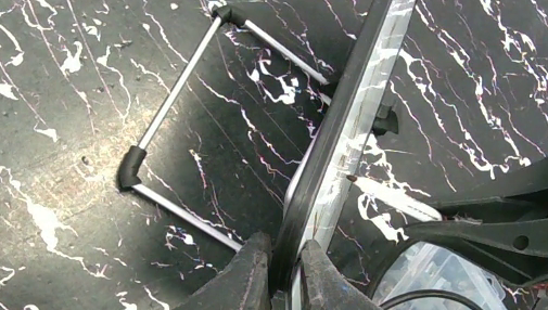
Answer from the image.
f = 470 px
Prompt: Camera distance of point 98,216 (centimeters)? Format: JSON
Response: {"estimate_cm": 28.4}

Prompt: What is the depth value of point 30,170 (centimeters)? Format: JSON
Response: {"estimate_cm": 27.3}

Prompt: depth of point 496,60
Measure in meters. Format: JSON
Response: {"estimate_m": 0.497}

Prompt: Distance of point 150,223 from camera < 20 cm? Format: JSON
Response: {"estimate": false}

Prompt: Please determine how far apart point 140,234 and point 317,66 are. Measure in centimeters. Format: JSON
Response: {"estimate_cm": 19.2}

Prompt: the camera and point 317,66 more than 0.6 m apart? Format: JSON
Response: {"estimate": false}

